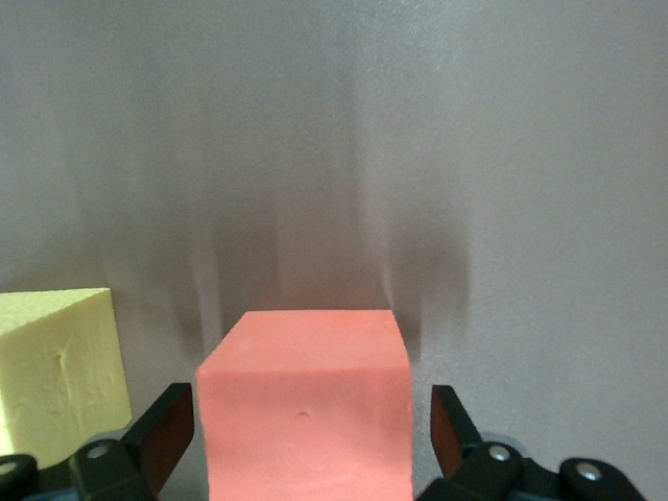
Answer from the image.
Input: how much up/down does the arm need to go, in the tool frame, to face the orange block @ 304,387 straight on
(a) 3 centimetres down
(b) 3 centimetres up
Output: b
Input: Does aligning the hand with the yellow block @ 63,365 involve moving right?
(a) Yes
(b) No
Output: b
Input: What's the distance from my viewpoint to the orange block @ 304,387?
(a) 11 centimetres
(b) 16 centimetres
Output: a
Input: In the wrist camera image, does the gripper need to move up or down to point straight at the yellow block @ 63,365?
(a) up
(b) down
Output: a
